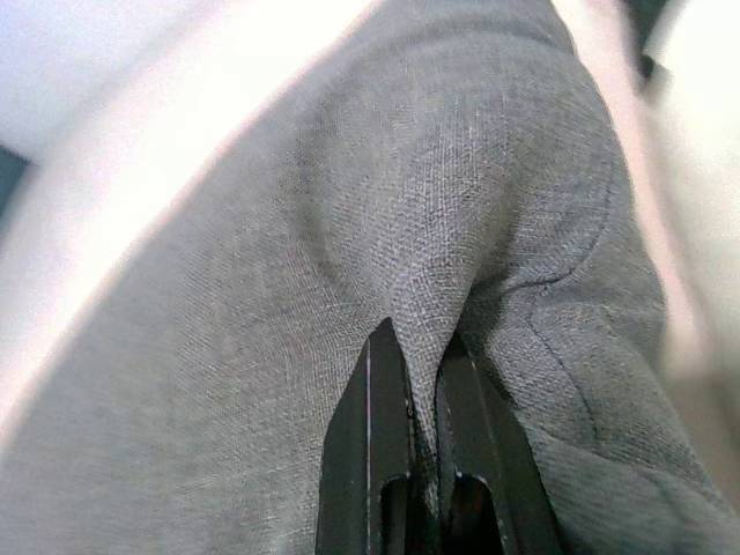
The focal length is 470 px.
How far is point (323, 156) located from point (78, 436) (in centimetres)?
14.0

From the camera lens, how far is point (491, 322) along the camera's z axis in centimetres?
9.7

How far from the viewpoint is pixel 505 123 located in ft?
0.361

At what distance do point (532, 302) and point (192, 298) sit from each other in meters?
0.107

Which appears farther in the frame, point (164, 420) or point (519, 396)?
point (164, 420)

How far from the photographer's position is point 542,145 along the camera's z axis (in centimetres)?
11.1

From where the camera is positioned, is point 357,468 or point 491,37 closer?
point 357,468

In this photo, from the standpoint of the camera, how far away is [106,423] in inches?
6.59

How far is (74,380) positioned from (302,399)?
143 mm

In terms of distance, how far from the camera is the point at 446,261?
94mm

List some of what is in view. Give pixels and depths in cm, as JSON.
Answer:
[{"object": "grey pillow", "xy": [347, 266], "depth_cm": 12.0}]

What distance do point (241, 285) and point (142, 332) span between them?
0.056 metres

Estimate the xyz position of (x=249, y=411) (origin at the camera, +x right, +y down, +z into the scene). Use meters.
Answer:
(-0.030, 0.036, 0.121)

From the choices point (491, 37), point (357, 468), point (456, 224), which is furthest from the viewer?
point (491, 37)

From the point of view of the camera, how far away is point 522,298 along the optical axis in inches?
3.90

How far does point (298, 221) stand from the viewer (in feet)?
0.460

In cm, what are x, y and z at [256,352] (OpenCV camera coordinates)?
(-3.0, 2.2, 12.8)

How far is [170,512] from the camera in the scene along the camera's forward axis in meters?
0.125
